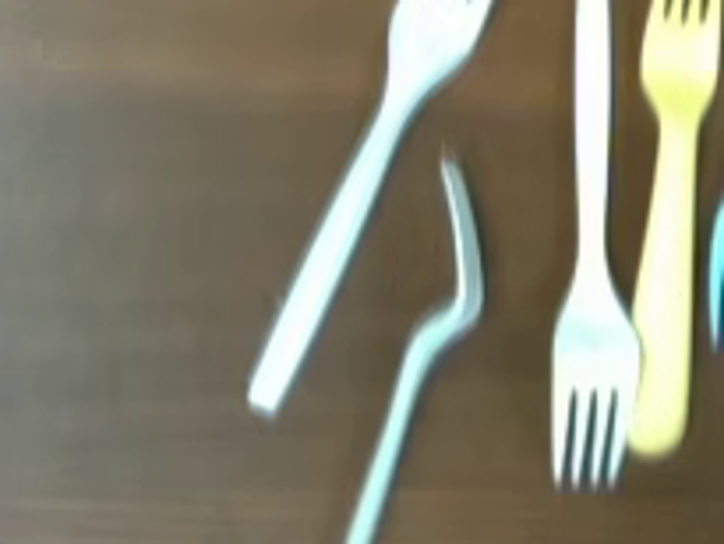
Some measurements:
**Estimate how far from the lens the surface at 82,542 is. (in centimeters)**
Roughly 35.8 cm

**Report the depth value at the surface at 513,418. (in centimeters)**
Roughly 35.8 cm

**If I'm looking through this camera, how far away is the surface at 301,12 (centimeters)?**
Roughly 35.7 cm

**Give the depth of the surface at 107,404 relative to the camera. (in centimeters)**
Roughly 35.8 cm

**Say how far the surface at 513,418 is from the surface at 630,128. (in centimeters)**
Roughly 9.8 cm

